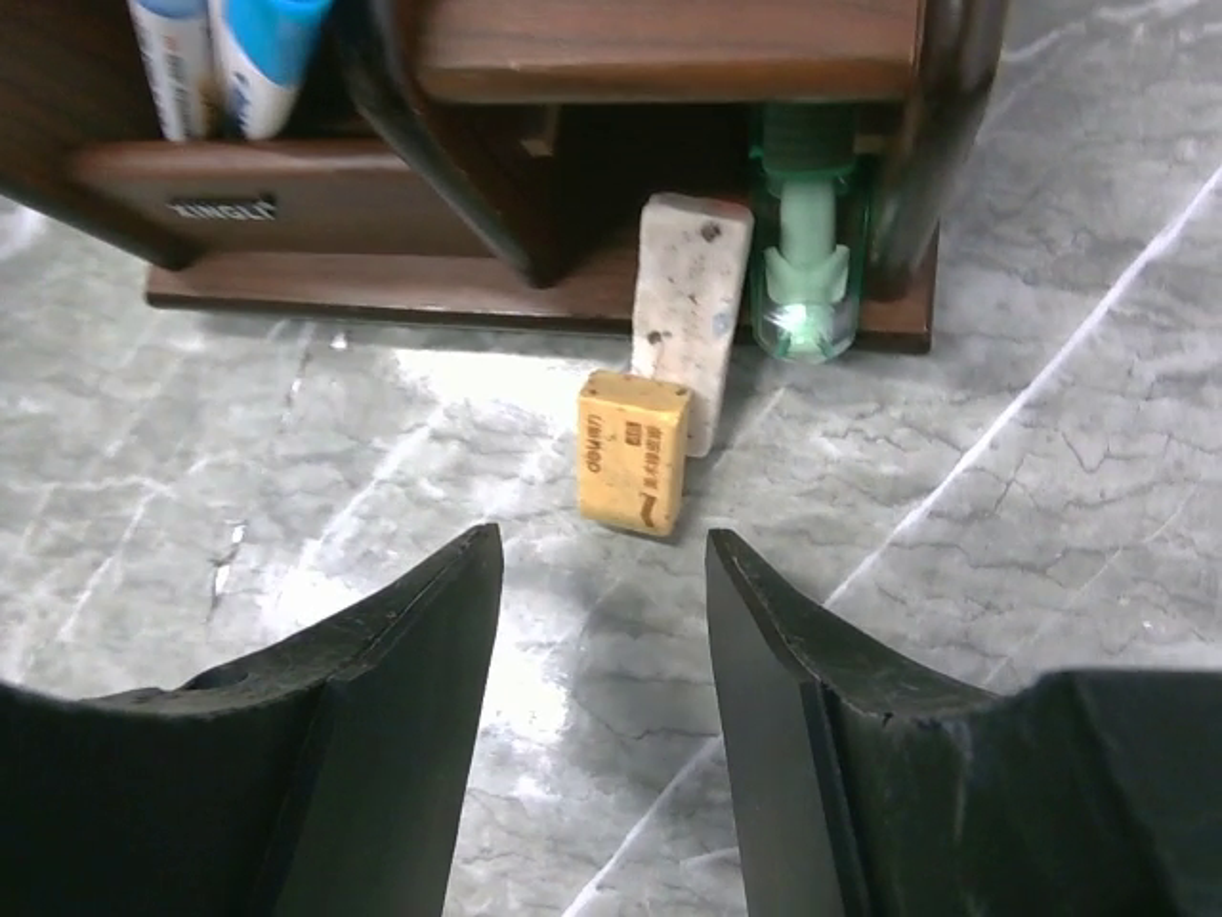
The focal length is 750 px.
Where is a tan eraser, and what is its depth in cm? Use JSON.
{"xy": [634, 451], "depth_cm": 15.5}
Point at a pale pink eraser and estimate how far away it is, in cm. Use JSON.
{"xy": [692, 316], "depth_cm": 15.1}
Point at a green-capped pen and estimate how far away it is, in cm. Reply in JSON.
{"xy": [800, 287], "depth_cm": 15.1}
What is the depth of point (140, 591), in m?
0.206
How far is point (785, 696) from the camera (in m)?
0.074
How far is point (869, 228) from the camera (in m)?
0.141
